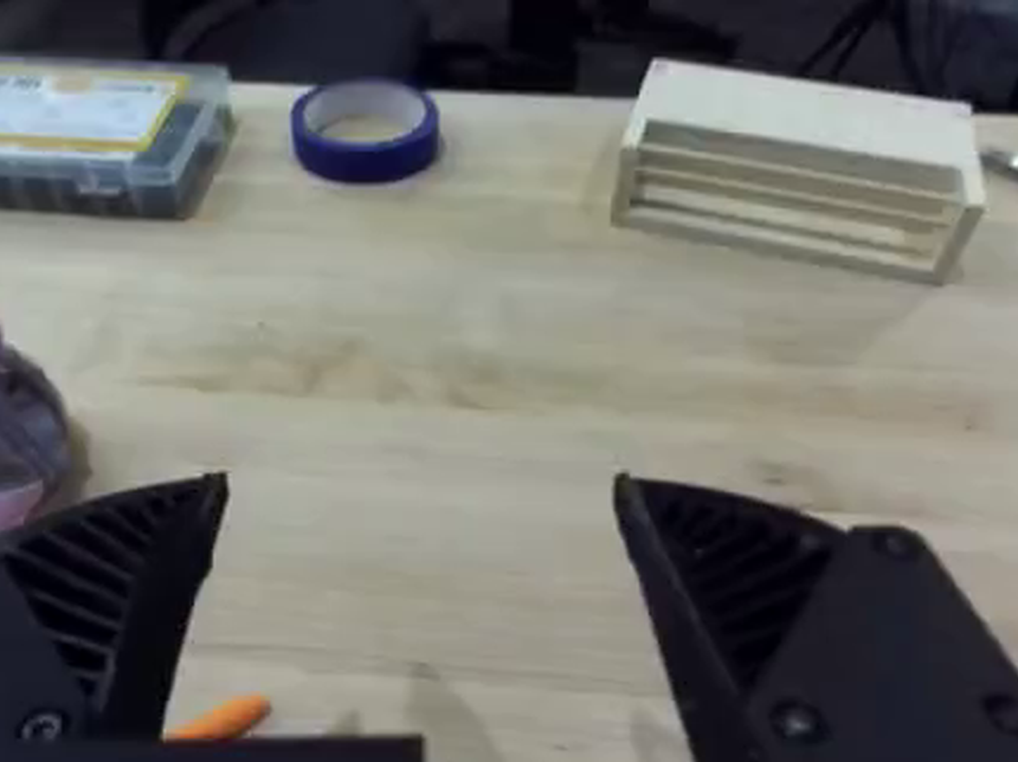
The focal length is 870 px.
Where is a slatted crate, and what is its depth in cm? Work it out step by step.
Location: (801, 173)
Opposite edges: (624, 142), (987, 200)
Apparent span = √((987 - 624)² + (200 - 142)²) = 368 px
True span ≈ 18.5 cm
Depth = focal length · true span / apparent span = 870 · 18.5 / 368 = 43.7 cm
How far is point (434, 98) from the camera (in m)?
0.626
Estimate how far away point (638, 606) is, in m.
0.342
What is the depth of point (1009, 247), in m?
0.501
